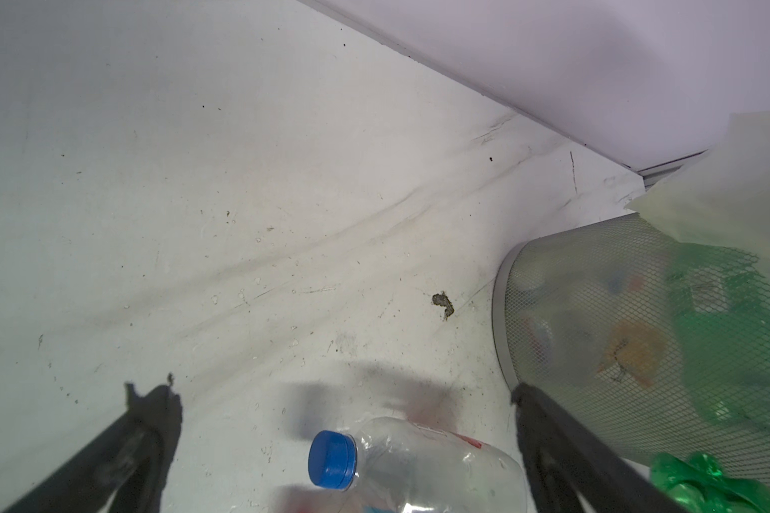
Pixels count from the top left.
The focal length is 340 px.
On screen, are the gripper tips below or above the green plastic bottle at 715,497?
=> above
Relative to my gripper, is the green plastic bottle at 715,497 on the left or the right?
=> right
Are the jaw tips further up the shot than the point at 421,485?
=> yes
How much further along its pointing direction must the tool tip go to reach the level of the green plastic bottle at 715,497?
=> about 51 millimeters
